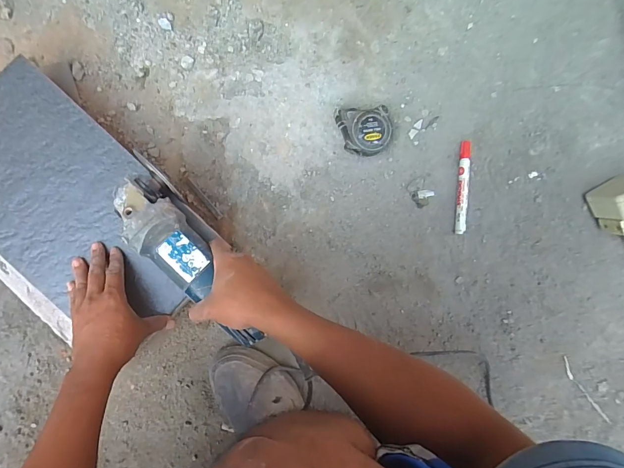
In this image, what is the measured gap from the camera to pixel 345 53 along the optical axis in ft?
1.93

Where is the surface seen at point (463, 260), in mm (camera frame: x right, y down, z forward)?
(245, 44, 629)

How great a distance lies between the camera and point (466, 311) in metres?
0.63

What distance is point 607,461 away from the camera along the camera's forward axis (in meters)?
0.25

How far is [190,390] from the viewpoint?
565 mm

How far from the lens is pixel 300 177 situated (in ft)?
1.91

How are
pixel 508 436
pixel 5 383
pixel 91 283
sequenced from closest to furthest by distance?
pixel 508 436
pixel 91 283
pixel 5 383

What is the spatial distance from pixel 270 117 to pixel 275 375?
1.307ft

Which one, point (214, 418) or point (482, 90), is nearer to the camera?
point (214, 418)

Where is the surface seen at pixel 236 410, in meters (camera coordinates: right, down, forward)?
(-0.113, 0.258, 0.525)

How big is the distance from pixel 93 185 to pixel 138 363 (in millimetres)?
284

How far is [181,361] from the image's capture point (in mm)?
566

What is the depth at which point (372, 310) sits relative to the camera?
1.988 feet

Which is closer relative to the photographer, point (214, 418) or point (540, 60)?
point (214, 418)

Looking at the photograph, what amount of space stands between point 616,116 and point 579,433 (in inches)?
20.26

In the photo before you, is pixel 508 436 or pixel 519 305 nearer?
pixel 508 436

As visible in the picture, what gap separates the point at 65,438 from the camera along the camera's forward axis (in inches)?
11.94

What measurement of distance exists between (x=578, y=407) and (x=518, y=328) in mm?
158

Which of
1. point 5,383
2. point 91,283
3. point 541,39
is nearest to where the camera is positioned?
point 91,283

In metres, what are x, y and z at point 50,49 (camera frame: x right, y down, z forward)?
(-0.420, -0.295, 0.541)

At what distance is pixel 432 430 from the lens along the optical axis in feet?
0.99

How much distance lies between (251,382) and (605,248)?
60.5cm

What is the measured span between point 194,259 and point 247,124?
0.810ft
